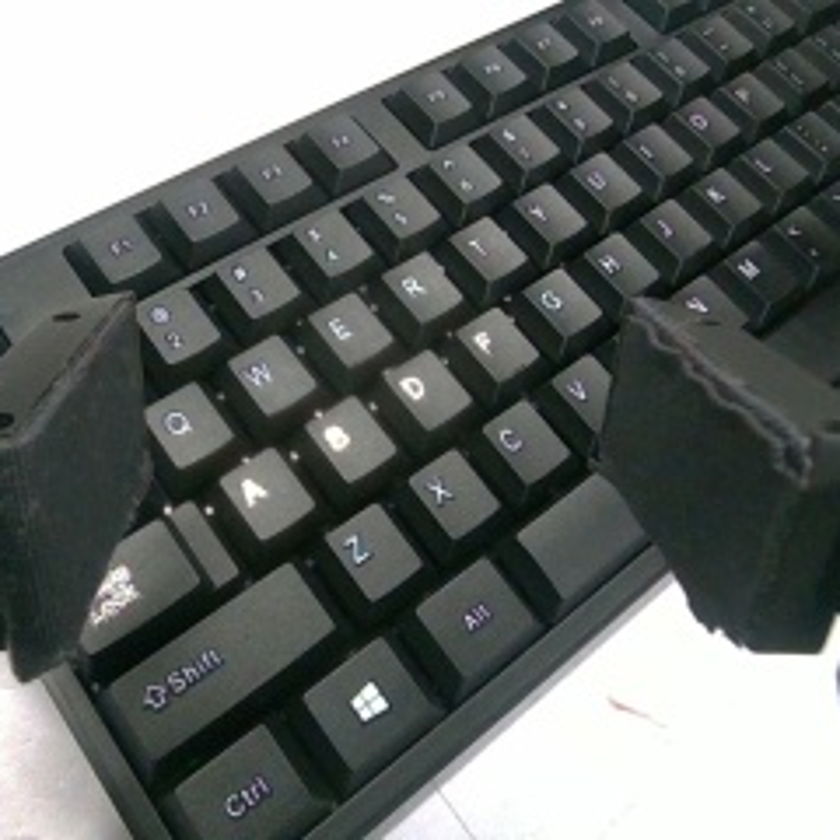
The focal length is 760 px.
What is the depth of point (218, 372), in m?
0.147
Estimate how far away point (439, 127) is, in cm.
17.9
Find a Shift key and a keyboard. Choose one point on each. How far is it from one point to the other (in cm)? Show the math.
Shift key: at (187, 694), depth ≈ 12.0 cm
Keyboard: at (383, 554), depth ≈ 13.3 cm
Difference in the image plane ≈ 3.8 cm
Depth difference = 13.3 − 12.0 = 1.3 cm
Straight-line distance = √(difference in the image plane² + depth difference²) = √(3.8² + 1.3²) = 4.0 cm
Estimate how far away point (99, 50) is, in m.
0.207
